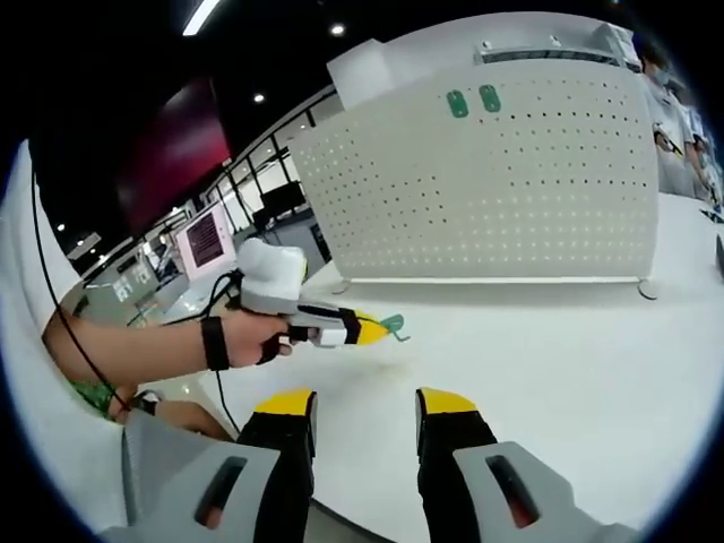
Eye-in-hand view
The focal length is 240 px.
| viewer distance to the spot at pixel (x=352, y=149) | 400 mm |
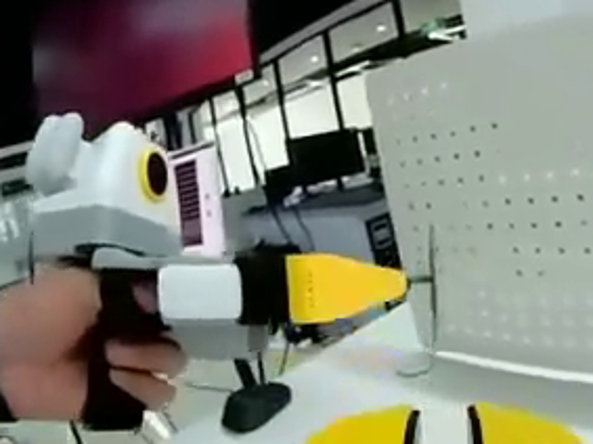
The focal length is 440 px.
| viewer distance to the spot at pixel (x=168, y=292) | 159 mm |
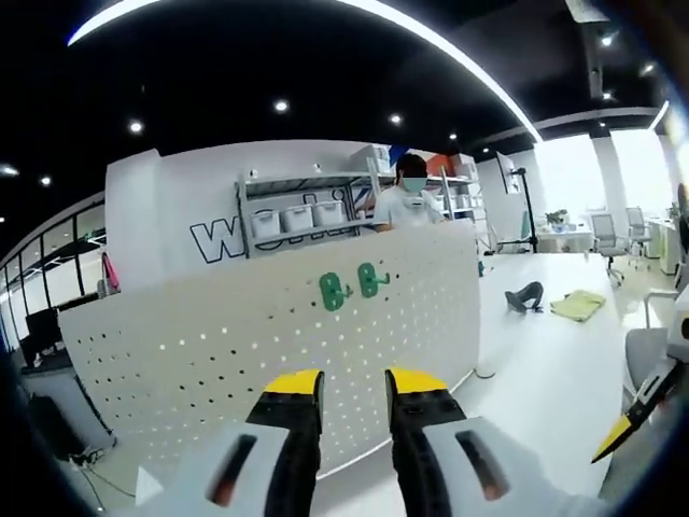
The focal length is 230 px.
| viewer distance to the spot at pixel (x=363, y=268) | 285 mm |
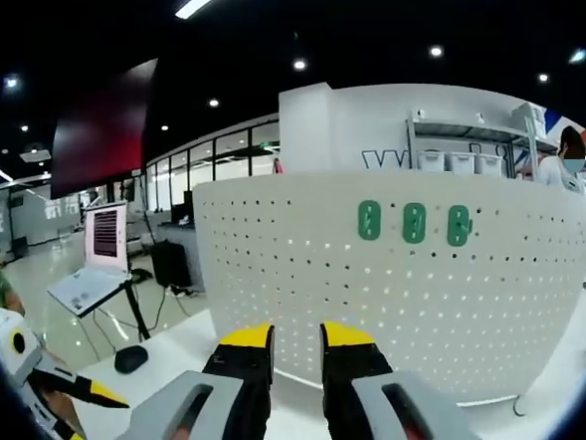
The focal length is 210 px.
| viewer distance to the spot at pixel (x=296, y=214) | 268 mm |
